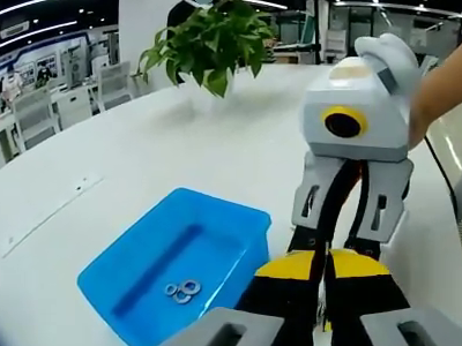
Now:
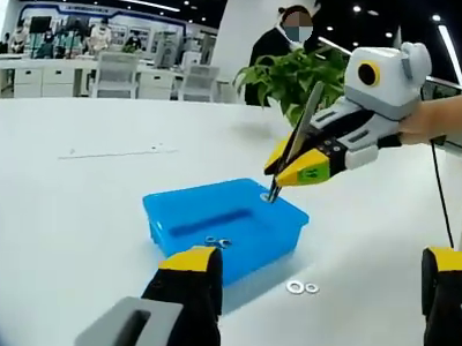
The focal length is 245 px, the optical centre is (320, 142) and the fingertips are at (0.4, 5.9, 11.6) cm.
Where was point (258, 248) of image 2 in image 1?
[230, 277]
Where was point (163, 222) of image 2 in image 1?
[104, 301]
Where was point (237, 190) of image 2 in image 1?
[174, 208]
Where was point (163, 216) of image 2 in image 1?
[103, 291]
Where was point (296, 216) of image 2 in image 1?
[255, 218]
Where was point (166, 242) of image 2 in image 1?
[115, 325]
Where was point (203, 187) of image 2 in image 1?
[136, 224]
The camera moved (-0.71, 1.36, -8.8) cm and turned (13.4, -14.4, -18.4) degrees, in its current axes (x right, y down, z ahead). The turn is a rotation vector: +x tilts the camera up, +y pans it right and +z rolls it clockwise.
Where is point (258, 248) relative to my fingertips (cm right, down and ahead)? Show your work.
Same point in image 1: (230, 277)
Lens distortion: too large to triangulate
Estimated depth ≈ 22.5 cm
Right of the camera ≈ -6.3 cm
Down from the camera ≈ 10.8 cm
From the fingertips = (right, down, depth) - fingertips = (-6.3, 10.8, 22.5) - (0.4, 5.9, 11.6) = (-6.7, 4.9, 10.9) cm
Between the fingers? no
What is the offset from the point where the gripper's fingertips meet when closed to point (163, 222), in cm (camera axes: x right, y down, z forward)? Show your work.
Same point in image 1: (104, 301)
Lens distortion: too large to triangulate
Estimated depth ≈ 23.5 cm
Right of the camera ≈ -18.6 cm
Down from the camera ≈ 9.5 cm
From the fingertips = (right, down, depth) - fingertips = (-18.6, 9.5, 23.5) - (0.4, 5.9, 11.6) = (-19.0, 3.6, 11.9) cm
Between the fingers? no
